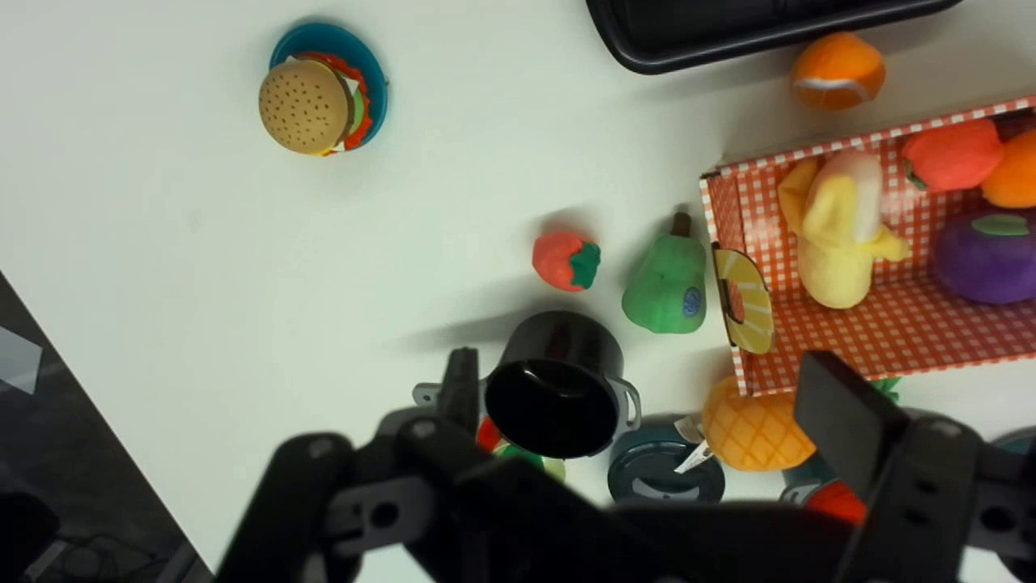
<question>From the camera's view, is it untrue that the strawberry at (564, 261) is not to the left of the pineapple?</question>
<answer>Yes</answer>
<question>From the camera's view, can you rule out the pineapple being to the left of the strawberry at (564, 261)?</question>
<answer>Yes</answer>
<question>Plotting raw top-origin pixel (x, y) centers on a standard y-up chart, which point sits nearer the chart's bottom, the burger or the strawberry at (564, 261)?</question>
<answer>The burger</answer>
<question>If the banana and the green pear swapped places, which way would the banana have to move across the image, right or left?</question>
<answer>Left</answer>
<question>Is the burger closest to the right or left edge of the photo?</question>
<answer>Left</answer>
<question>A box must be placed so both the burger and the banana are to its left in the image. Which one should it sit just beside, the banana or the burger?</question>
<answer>The banana</answer>
